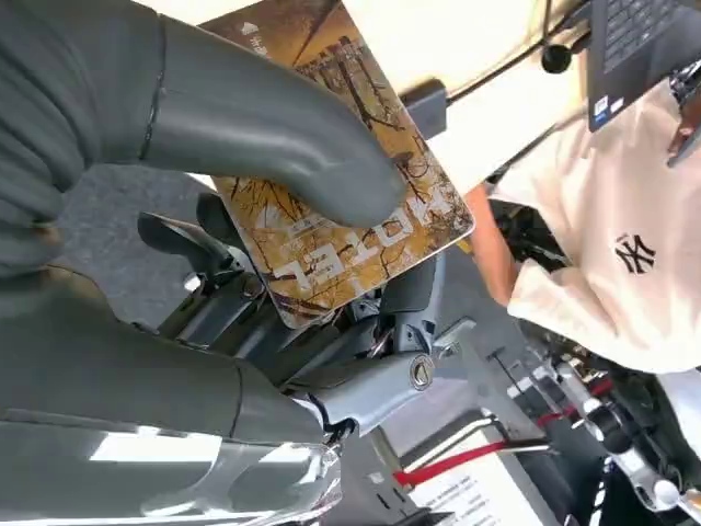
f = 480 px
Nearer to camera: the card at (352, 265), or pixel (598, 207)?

the card at (352, 265)

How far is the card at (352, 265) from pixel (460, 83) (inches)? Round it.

13 inches

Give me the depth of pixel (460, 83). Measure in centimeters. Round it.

40 centimeters

